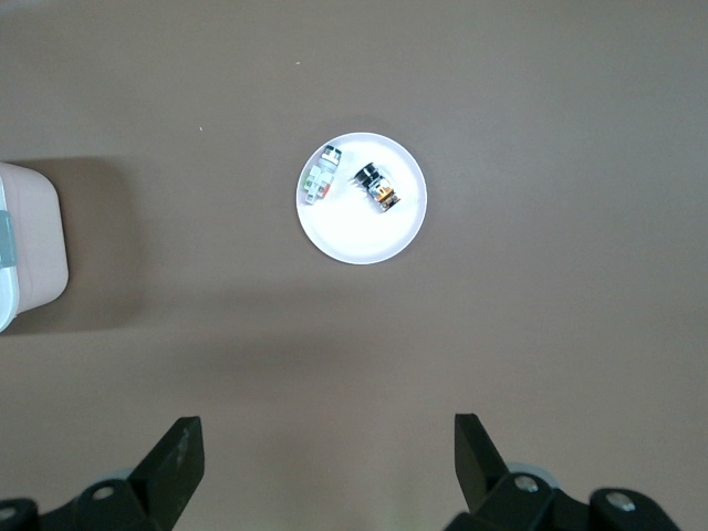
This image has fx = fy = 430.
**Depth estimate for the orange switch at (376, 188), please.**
593 mm

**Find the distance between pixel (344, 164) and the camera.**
613 mm

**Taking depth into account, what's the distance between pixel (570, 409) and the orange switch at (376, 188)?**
446 mm

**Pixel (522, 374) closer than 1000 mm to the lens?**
Yep

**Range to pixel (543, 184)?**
616 mm

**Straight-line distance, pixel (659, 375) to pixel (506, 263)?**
294 mm

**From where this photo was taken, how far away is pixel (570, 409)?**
650 mm

